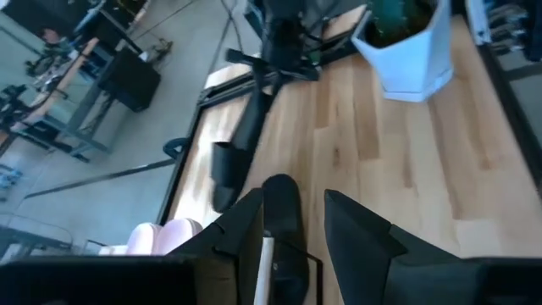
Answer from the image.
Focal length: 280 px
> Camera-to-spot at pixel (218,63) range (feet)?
10.2 feet
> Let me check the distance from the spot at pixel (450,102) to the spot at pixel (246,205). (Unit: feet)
1.7 feet
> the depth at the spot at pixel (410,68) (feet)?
1.4 feet
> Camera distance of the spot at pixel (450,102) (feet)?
1.5 feet
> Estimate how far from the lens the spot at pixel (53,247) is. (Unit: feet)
8.8 feet
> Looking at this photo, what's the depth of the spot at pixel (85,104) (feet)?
10.5 feet
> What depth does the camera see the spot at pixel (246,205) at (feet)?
0.3 feet
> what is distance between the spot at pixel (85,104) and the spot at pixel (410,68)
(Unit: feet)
12.2 feet
